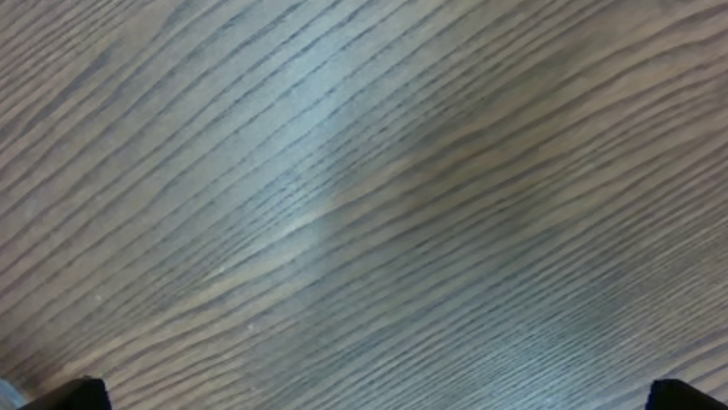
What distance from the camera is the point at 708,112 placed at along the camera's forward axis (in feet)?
0.855

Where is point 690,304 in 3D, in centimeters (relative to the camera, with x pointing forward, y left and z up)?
(27.9, -16.5, -5.0)

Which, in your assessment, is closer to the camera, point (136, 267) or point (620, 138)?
point (620, 138)

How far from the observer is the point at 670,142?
26.4cm

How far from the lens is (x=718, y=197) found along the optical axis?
26.8 cm

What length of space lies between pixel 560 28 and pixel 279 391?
0.230 m

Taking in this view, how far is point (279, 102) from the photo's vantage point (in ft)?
0.881

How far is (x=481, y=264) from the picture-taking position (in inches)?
11.00

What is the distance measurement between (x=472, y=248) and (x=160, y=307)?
0.537 feet

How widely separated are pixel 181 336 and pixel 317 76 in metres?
0.153

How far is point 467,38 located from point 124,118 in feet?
0.555

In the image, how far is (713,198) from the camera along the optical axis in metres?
0.268

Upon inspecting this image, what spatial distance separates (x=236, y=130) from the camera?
0.272 meters

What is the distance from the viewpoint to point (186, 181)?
0.278m

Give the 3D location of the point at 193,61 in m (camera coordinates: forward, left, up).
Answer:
(0.267, 0.081, 0.069)

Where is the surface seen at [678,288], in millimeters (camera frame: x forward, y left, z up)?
(278, -158, -42)

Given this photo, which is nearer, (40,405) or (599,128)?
(40,405)

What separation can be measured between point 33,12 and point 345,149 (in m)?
0.162

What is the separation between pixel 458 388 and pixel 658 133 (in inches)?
6.35

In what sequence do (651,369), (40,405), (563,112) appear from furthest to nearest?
(651,369), (563,112), (40,405)

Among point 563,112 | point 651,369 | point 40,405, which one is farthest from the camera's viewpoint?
point 651,369

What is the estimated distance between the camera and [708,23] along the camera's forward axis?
0.253 m
